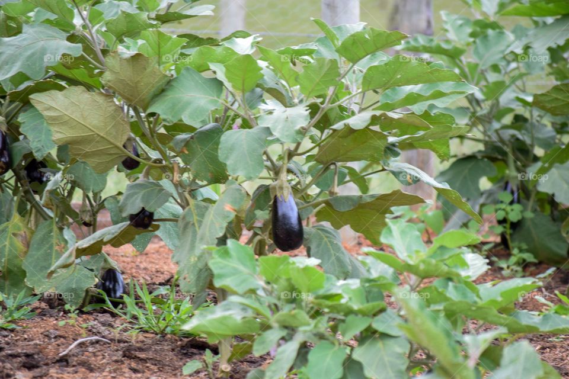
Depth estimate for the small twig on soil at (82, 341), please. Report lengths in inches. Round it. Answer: 76 in
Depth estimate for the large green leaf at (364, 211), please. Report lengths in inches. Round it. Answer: 78 in
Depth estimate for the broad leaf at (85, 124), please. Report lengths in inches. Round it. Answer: 72 in
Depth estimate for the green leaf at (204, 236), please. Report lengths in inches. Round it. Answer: 67 in
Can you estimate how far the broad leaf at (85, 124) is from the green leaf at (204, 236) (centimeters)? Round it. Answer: 33 cm
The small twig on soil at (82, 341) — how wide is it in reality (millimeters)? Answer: 7 mm
